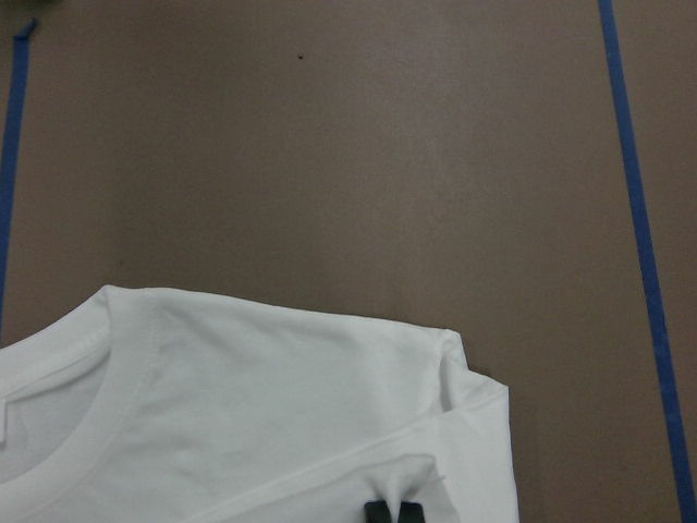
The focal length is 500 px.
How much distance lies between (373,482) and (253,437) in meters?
0.07

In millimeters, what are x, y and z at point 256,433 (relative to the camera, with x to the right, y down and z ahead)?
(-53, 98, 285)

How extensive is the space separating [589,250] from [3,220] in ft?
1.20

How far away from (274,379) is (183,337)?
6.0 centimetres

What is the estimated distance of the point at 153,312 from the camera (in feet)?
0.98

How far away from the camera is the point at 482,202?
321 millimetres

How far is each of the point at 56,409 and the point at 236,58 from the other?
0.24m

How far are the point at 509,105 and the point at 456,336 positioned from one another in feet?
0.52

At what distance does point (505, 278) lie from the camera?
311 millimetres

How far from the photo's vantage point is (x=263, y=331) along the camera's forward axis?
299 mm

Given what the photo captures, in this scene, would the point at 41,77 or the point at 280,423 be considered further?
the point at 41,77

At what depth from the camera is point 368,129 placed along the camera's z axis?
1.083ft

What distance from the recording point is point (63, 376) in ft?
0.95

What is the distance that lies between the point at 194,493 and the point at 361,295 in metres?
0.14

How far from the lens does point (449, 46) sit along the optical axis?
345 millimetres

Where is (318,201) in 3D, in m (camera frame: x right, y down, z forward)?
(-0.020, -0.037, 0.318)

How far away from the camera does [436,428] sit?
283mm

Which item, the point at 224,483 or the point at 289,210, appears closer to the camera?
the point at 224,483

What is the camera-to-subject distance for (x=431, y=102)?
336 mm

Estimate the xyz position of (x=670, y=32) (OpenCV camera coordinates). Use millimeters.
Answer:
(226, -161, 353)

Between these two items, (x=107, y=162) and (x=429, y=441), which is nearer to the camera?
(x=429, y=441)
